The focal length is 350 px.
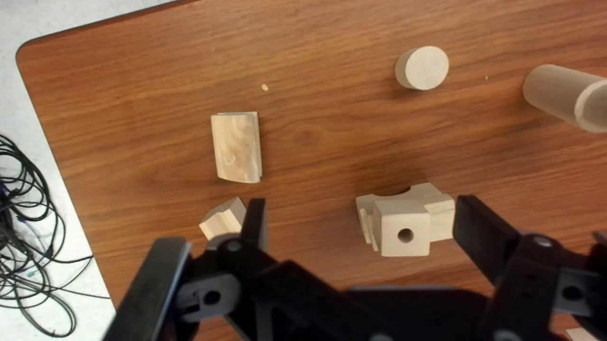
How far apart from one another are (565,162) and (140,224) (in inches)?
14.10

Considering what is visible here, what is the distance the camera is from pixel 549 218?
293 mm

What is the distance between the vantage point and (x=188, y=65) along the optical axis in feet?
0.89

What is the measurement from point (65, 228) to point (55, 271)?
173mm

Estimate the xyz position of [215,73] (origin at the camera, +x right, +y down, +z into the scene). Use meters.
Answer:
(-0.069, -0.077, 0.271)

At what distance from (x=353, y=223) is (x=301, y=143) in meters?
0.08

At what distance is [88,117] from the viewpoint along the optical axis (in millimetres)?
285

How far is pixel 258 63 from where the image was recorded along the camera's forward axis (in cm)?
26.8

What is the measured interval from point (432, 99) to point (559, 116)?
0.270 feet

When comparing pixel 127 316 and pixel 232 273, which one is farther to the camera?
pixel 232 273

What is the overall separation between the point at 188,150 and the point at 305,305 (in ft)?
0.76

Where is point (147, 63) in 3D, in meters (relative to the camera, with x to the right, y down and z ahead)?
(-0.122, -0.084, 0.272)

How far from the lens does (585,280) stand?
111 millimetres

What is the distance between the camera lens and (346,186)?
0.29 meters

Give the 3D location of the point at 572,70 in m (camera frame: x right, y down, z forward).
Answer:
(0.182, -0.068, 0.236)

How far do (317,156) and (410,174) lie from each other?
7.8 centimetres

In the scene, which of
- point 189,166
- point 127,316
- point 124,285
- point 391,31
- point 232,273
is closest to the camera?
point 127,316

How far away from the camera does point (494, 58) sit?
0.26m

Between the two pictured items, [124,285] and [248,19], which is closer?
[248,19]

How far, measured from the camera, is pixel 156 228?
305 mm

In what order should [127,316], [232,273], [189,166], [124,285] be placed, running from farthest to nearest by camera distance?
[124,285]
[189,166]
[232,273]
[127,316]

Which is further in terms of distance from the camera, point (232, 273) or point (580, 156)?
point (580, 156)

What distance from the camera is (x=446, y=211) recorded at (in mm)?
246
